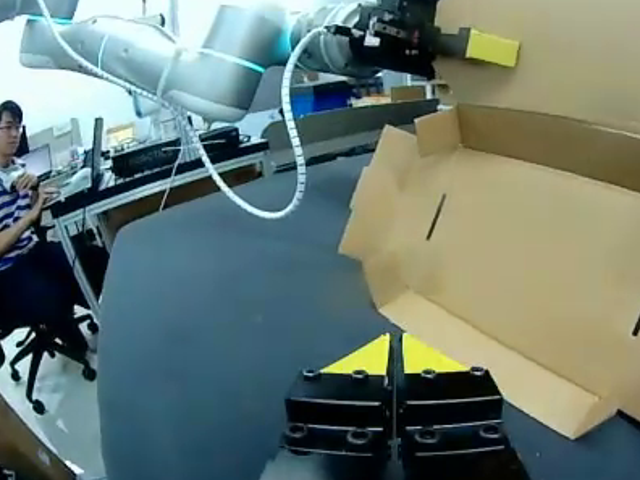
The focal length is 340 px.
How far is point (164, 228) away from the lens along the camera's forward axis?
1.773 ft

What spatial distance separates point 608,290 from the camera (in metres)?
0.15

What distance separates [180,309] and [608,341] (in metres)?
0.37

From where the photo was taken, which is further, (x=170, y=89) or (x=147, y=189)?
(x=147, y=189)

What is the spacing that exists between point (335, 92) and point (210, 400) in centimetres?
223.5

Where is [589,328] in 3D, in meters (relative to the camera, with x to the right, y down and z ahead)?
(0.166, 0.061, 0.161)

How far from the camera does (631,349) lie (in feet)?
0.44

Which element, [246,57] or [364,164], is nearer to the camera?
[246,57]

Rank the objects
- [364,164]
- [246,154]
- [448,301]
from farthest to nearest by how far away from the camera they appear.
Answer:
[246,154]
[364,164]
[448,301]

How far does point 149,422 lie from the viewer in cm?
19.9

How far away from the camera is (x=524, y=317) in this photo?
203mm

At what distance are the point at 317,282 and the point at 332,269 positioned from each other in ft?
0.08

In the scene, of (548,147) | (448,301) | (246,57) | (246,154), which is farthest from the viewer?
(246,154)

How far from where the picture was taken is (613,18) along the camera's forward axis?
0.12 meters

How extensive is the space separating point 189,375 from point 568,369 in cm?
27.4

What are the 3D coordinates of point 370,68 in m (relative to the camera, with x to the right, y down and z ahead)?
(0.050, -0.192, 0.346)

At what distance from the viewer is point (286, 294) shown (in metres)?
0.33

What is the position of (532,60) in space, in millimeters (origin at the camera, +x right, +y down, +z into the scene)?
(147, -131, 184)

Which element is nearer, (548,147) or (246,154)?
(548,147)

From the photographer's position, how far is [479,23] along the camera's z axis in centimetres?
21.6

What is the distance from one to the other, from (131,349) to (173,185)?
1069 millimetres

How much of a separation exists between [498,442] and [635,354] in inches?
6.42

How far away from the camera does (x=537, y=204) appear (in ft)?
0.69
